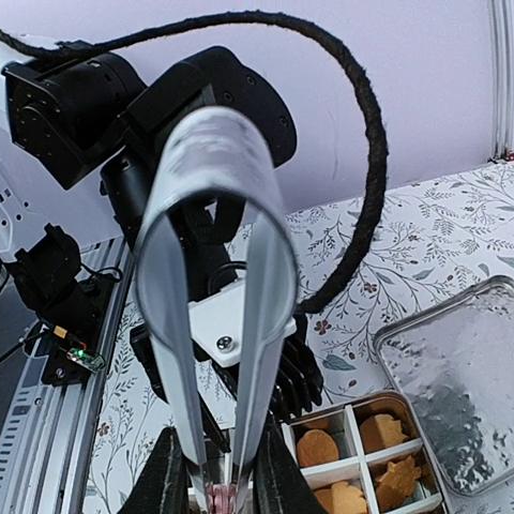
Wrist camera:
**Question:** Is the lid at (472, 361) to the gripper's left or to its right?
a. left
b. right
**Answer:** b

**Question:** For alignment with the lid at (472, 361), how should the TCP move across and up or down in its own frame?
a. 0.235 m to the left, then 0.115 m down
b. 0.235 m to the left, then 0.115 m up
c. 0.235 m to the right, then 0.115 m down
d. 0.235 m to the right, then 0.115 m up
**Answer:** c

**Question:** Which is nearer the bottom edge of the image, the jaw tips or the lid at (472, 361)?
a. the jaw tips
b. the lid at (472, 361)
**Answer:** a

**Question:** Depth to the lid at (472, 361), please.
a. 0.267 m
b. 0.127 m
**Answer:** a

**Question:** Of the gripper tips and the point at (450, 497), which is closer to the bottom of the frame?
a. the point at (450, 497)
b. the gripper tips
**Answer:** a

